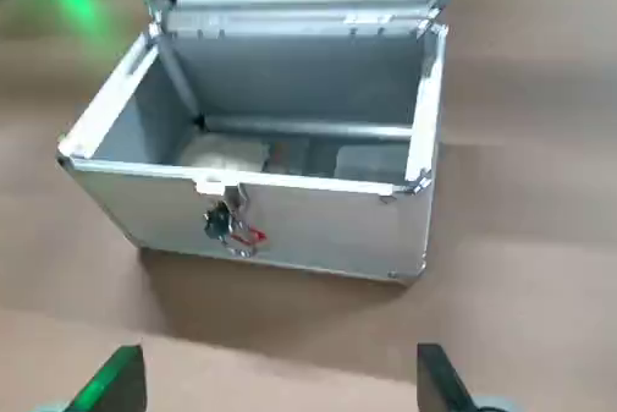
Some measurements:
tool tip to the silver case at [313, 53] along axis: 0.251m
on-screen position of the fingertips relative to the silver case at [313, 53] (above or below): below
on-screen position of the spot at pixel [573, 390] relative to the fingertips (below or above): below
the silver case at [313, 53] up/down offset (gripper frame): up by 0.133m
